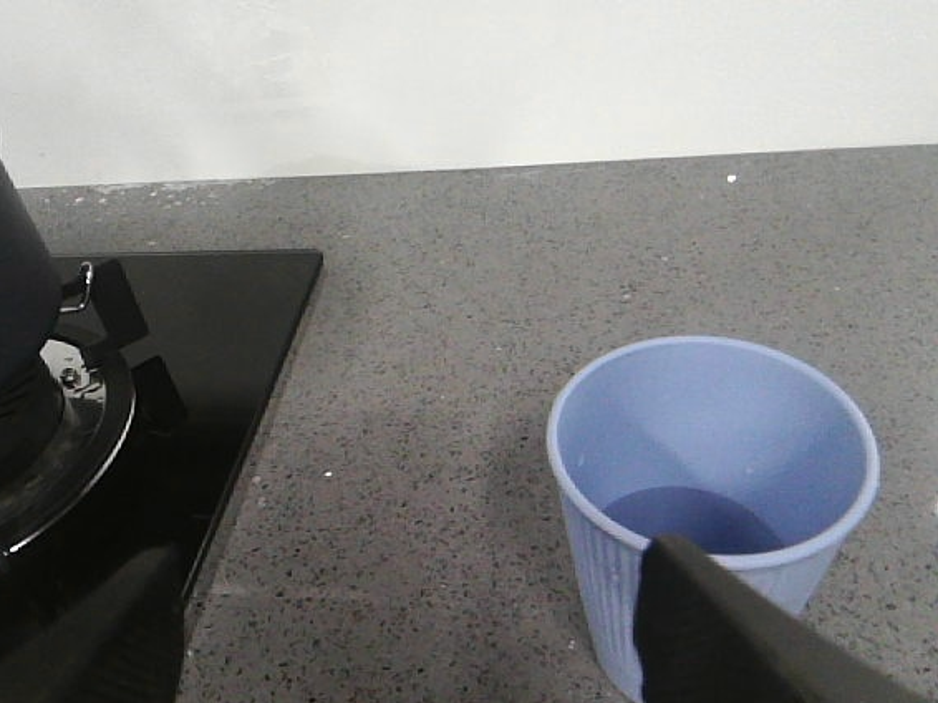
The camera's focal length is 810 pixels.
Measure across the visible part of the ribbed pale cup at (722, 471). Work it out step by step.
Physical span ≈ 8.5 cm
Edge pixels: (573, 555), (853, 399)
Span in pixels = √((853 − 573)² + (555 − 399)²) = 321 px
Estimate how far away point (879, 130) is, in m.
0.479
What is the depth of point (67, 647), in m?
0.085
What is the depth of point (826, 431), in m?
0.222
